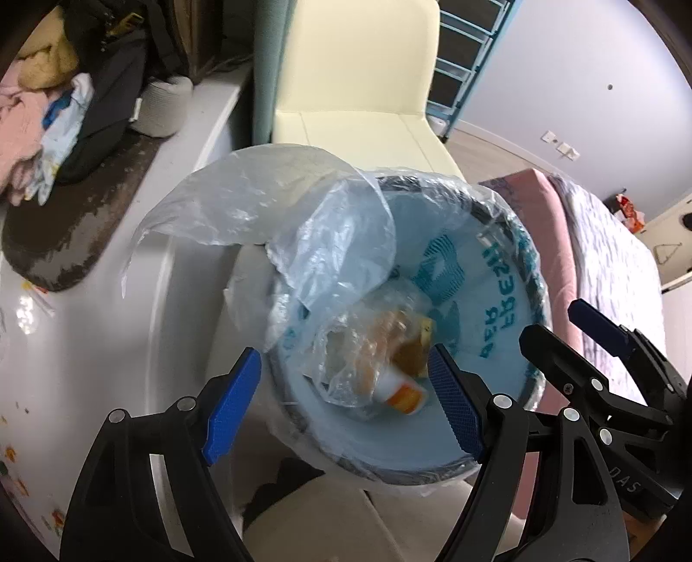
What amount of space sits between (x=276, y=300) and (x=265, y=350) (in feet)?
0.10

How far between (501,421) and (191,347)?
406 millimetres

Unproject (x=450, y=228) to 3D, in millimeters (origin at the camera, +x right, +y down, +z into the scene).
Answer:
(105, -51, 244)

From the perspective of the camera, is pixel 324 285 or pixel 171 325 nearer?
pixel 324 285

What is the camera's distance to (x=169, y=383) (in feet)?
0.85

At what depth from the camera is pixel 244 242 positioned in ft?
0.71

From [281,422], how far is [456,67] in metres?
1.43

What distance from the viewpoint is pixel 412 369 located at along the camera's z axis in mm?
312

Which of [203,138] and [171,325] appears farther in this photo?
[203,138]

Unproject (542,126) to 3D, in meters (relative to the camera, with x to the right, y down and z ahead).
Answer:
(1.311, -1.026, 1.169)

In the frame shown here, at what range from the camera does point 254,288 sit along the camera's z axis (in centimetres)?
15.8

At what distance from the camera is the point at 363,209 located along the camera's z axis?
18.3 cm

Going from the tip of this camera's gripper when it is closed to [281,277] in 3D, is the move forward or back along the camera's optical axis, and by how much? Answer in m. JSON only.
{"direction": "forward", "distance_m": 0.030}

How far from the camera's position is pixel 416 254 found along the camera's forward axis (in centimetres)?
30.0

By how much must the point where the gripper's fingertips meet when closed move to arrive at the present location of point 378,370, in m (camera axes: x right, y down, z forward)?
(0.039, 0.067, 0.160)

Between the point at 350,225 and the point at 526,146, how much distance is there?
6.443 ft

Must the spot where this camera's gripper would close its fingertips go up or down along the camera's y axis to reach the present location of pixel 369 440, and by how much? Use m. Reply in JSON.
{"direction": "down", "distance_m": 0.104}

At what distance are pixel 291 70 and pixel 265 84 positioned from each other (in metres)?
0.12

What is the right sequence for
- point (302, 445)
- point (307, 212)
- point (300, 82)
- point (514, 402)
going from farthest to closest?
point (300, 82) → point (307, 212) → point (302, 445) → point (514, 402)

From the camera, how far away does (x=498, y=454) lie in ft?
0.16

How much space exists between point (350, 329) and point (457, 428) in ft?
0.67

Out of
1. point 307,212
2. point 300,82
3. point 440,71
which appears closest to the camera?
point 307,212

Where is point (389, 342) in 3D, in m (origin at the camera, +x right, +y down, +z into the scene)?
(0.053, 0.072, 0.301)

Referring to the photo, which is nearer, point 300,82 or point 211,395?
point 211,395

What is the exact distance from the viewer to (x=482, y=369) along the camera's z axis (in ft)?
0.83

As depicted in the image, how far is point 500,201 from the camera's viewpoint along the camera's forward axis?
218 mm

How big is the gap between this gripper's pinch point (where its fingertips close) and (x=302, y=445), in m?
0.07
